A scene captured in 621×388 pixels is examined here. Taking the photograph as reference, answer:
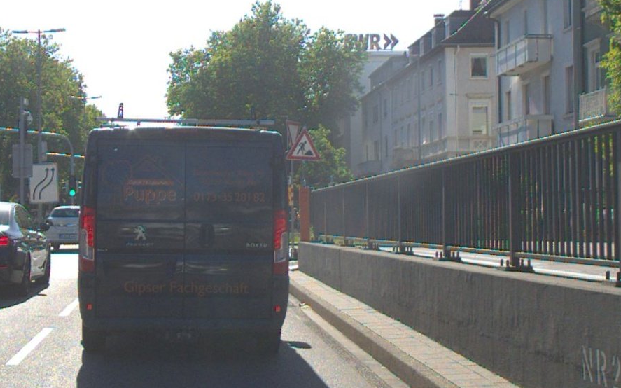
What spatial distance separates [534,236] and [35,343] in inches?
214

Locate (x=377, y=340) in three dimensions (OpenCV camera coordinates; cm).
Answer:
(68, 142, 1164)

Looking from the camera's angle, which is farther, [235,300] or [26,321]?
[26,321]

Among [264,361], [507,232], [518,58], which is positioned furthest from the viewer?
[518,58]

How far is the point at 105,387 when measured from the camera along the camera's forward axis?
911 centimetres

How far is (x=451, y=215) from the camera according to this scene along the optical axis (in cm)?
1209

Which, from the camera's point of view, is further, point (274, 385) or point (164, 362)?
point (164, 362)

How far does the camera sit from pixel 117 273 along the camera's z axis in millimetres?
10400

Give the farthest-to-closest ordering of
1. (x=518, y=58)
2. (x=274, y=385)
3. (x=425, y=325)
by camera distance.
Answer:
1. (x=518, y=58)
2. (x=425, y=325)
3. (x=274, y=385)

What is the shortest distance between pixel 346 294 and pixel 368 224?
1.09m

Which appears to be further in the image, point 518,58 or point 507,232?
point 518,58

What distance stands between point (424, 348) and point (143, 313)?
2.66 metres

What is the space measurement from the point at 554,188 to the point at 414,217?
4.87 m

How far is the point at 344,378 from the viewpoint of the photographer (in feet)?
32.4

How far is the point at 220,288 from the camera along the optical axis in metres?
10.4

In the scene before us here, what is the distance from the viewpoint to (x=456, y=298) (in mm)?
10533

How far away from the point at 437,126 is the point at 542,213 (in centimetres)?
6696

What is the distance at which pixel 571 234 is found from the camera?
857cm

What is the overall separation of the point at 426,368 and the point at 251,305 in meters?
1.82

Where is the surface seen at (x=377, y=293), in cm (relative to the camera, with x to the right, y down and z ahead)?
(85, 122, 1466)

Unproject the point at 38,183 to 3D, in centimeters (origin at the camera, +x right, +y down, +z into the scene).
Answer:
(-1163, -42, 4771)

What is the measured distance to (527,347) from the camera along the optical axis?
27.7 ft

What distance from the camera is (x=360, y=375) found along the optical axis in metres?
10.0
